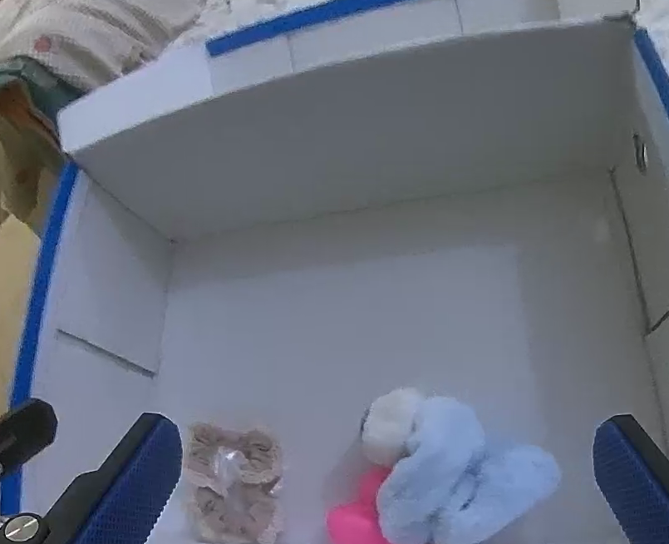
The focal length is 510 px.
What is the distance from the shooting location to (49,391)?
25.2cm

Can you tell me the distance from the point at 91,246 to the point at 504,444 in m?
0.274

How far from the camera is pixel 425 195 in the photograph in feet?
1.052

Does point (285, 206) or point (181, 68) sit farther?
point (181, 68)

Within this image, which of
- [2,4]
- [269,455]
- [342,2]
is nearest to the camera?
[269,455]

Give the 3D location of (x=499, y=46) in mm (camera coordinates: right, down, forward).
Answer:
(74, -105, 211)

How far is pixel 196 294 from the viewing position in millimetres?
363

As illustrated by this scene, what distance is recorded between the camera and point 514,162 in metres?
0.283

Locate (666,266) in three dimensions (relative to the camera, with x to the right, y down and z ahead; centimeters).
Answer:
(15.8, -0.3, 20.8)

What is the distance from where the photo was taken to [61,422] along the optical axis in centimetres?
25.6

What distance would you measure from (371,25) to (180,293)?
286 millimetres

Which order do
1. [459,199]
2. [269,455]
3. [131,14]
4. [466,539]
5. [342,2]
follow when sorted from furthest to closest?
1. [131,14]
2. [342,2]
3. [459,199]
4. [269,455]
5. [466,539]

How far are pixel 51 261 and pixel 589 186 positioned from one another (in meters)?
0.327

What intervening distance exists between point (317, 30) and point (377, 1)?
63 millimetres

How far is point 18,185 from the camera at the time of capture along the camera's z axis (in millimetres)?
671

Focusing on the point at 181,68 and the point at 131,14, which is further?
the point at 131,14

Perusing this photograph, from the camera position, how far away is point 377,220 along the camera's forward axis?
0.331m

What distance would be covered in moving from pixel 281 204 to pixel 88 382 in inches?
6.73

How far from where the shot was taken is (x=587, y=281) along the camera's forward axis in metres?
0.262

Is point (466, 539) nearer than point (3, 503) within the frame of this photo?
Yes

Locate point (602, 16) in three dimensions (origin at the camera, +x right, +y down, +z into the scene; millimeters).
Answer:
(118, -118, 188)

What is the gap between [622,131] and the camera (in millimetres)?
244

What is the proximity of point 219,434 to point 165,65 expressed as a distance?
1.032 ft
